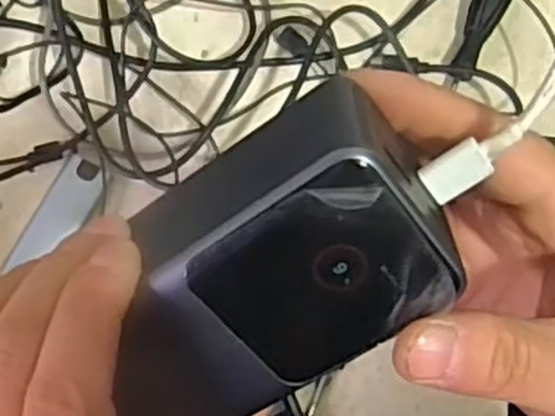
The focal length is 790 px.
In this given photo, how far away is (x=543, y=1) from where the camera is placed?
0.671m

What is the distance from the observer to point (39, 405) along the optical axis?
181 millimetres

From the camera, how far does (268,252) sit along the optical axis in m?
0.193

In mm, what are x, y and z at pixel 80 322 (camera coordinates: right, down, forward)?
(-47, 27, 187)

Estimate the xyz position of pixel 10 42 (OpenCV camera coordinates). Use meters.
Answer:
(-0.207, -0.127, 0.621)

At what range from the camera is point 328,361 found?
0.207 meters

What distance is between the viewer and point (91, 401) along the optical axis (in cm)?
18.3

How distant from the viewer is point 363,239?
191mm

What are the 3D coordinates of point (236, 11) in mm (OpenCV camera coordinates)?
(-33, -155, 643)

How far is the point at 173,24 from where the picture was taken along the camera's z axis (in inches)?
25.12

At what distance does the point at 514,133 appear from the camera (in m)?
0.207

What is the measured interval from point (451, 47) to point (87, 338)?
1.746ft

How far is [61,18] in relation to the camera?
0.598 meters
